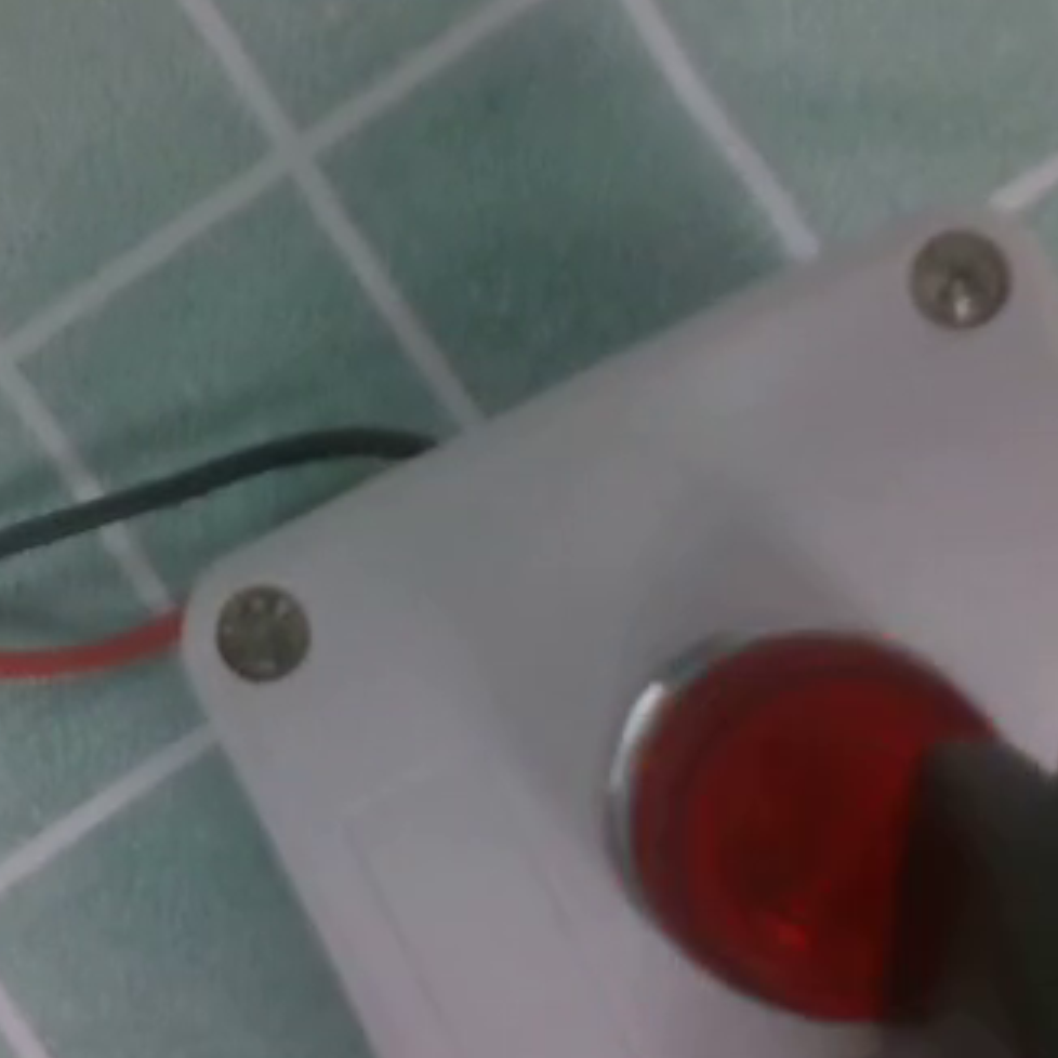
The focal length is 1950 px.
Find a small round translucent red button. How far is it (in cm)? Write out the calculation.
Location: (796, 819)
Endpoints: (715, 973), (846, 635)
Span in pixels = √((846 - 715)² + (973 - 635)²) = 362 px
Actual span ≈ 2.5 cm
Distance = focal length × actual span / span in pixels = 1950 × 2.5 / 362 = 13.5 cm
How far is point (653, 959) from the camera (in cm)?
15.0
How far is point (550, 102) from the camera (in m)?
0.218
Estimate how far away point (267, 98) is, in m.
0.221
